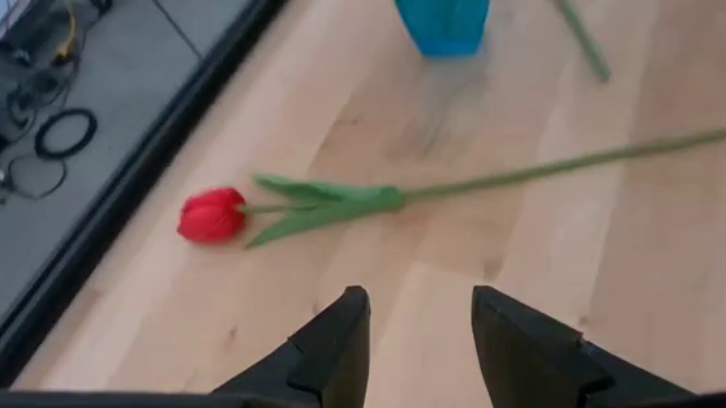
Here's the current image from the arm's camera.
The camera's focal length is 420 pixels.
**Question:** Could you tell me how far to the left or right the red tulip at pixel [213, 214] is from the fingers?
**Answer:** Left by 11.4 cm

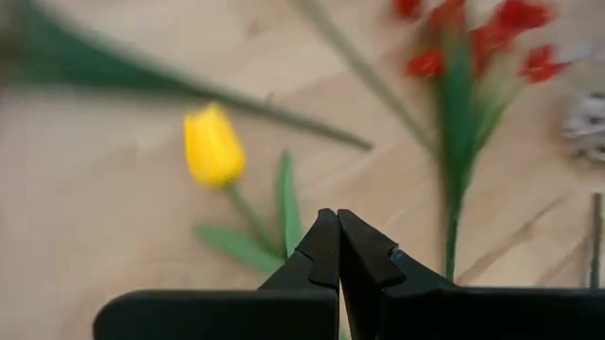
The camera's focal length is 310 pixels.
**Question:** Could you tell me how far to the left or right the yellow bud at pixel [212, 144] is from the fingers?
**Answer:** Left by 6.3 cm

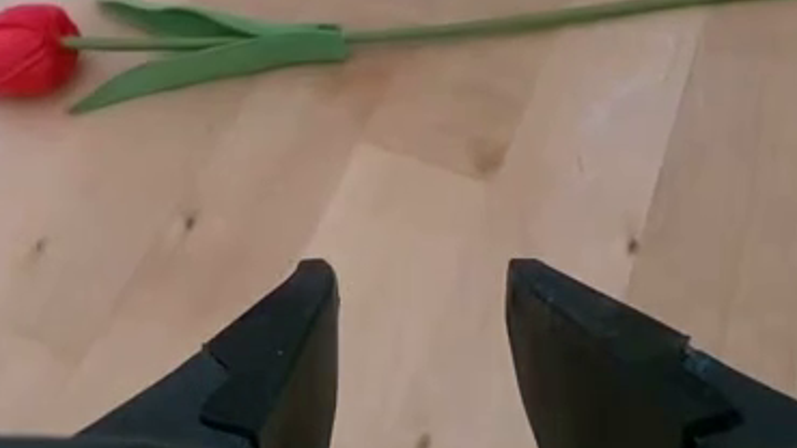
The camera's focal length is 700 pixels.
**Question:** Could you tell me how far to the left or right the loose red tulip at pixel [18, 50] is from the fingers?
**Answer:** Left by 13.2 cm

